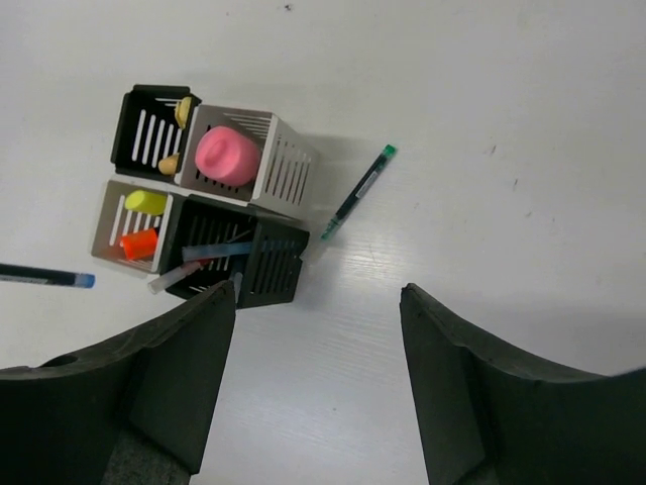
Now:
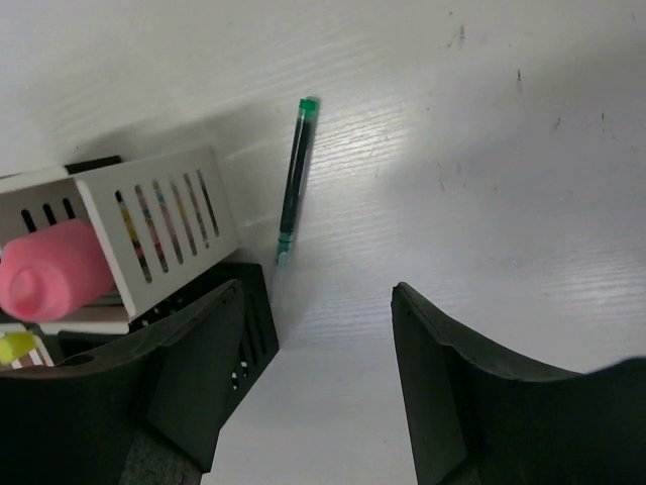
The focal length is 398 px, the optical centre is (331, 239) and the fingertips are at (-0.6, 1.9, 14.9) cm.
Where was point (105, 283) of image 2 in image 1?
[246, 177]
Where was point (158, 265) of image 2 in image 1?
[272, 189]
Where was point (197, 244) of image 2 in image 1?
[289, 198]
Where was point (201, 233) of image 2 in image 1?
[293, 195]
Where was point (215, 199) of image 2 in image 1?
[307, 182]
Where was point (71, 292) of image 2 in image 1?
[234, 167]
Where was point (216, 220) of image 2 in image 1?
[302, 193]
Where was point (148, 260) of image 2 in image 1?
[270, 182]
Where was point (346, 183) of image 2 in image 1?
[390, 202]
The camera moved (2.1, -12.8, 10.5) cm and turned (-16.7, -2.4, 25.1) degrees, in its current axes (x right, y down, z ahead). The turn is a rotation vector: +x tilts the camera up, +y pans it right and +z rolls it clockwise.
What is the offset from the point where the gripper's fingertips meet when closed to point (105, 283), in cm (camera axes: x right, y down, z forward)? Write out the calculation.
Same point in image 1: (246, 177)
Lens distortion: small
With the camera's turn undone = (246, 177) rotated by (16.7, 2.4, -25.1) degrees = (211, 97)
Disparity in y = 97 − 283 = -186 px
Pixels from centre = 97 − 239 = -142 px
Depth = (focal length × move down − pixels from centre × move ahead) ÷ disparity = (398 × (-12.8) − (-142) × 10.5) ÷ (-186) = (-5094.4 − (-1491)) ÷ (-186) = -3603.4 ÷ (-186) = 19.4 cm
Right of the camera ≈ -11.2 cm
Down from the camera ≈ 2.2 cm
Offset = (right, down, depth) − fingertips = (-11.2, 2.2, 19.4) − (-0.6, 1.9, 14.9) = (-10.6, 0.3, 4.5) cm
Between the fingers? no
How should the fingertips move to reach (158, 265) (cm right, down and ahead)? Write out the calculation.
Same point in image 1: (272, 189)
Lens distortion: small
With the camera's turn undone = (272, 189) rotated by (16.7, 2.4, -25.1) degrees = (242, 97)
Disparity in y = 97 − 265 = -168 px
Pixels from centre = 97 − 239 = -142 px
Depth = (focal length × move down − pixels from centre × move ahead) ÷ disparity = (398 × (-12.8) − (-142) × 10.5) ÷ (-168) = (-5094.4 − (-1491)) ÷ (-168) = -3603.4 ÷ (-168) = 21.4 cm
Right of the camera = (x − centre x) × depth ÷ focal length = (158 − 331) × 21.4 ÷ 398 = -9.3 cm
Down from the camera = (y − centre y) × depth ÷ focal length = (265 − 239) × 21.4 ÷ 398 = 1.4 cm
Offset = (right, down, depth) − fingertips = (-9.3, 1.4, 21.4) − (-0.6, 1.9, 14.9) = (-8.7, -0.5, 6.5) cm
Between the fingers? no
